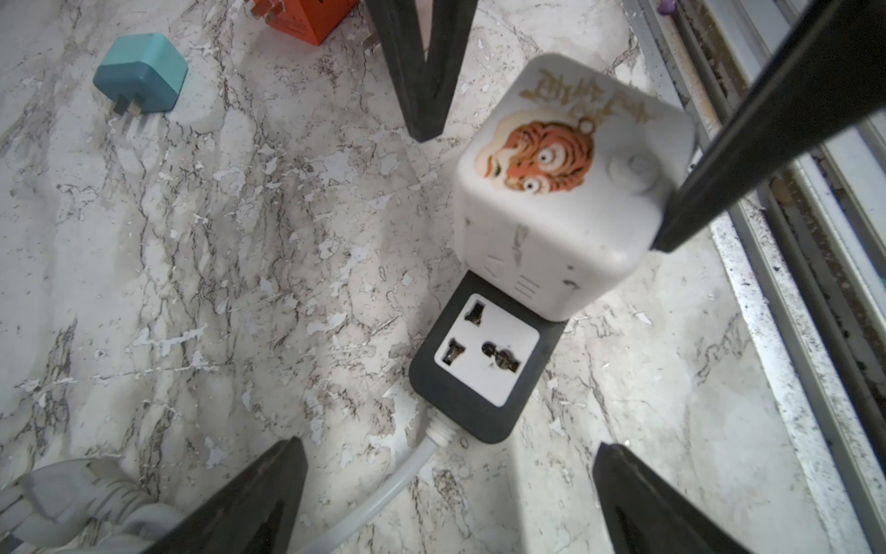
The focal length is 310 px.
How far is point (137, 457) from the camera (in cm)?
16.0
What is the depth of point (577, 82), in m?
0.094
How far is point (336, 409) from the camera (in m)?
0.159
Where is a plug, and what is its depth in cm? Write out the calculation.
Pixel: (478, 364)
Opposite edges: (430, 331), (534, 387)
Span in pixels = sqrt((534 - 430)^2 + (387 - 331)^2) = 118 px
Real span: about 4.8 cm
Distance = focal length * real span / span in pixels = 310 * 4.8 / 118 = 12.6 cm
